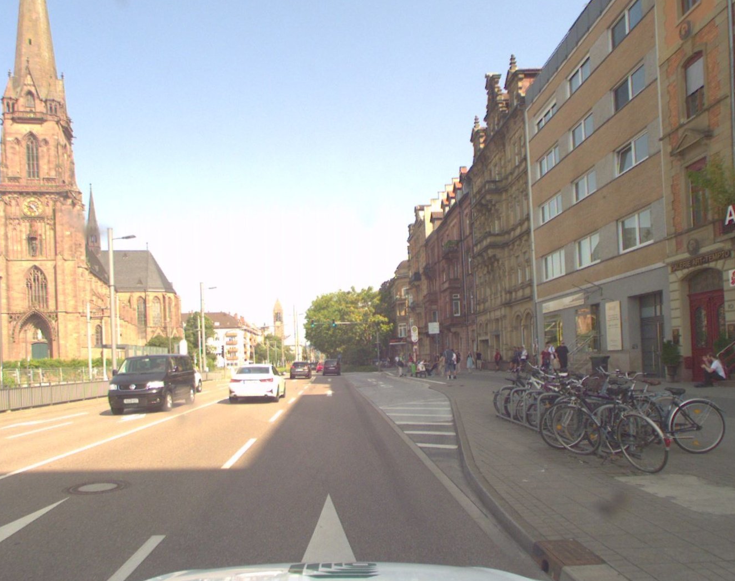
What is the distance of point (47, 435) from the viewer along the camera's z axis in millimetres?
11532

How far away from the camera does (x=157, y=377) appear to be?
55.7ft

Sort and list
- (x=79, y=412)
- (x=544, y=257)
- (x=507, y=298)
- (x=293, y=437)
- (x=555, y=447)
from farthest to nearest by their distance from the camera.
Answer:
(x=507, y=298), (x=544, y=257), (x=79, y=412), (x=293, y=437), (x=555, y=447)

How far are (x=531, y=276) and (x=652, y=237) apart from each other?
1214cm

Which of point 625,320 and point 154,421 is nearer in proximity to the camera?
point 154,421

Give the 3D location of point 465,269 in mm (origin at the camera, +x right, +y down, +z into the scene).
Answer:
(8834, -1679, 52258)

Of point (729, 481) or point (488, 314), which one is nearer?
point (729, 481)

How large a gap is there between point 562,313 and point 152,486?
28509 mm

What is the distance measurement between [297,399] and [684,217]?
618 inches

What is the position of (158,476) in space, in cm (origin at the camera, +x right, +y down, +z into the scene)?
(-279, 243, 668)

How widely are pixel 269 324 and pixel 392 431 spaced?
48247 millimetres

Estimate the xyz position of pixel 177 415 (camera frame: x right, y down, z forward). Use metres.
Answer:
(-5.60, 3.60, 14.99)

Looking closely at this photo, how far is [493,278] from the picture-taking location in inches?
1689

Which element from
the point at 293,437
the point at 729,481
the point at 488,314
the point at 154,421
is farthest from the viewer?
the point at 488,314

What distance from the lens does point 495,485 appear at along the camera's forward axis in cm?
571

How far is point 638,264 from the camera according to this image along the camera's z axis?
950 inches

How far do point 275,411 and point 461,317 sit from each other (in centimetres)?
3883

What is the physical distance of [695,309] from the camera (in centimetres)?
2076

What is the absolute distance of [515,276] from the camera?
3914 cm

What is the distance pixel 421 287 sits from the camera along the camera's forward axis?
75.3 metres

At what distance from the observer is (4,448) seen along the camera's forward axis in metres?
9.73

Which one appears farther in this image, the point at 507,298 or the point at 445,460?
the point at 507,298

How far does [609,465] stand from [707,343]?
16275 mm
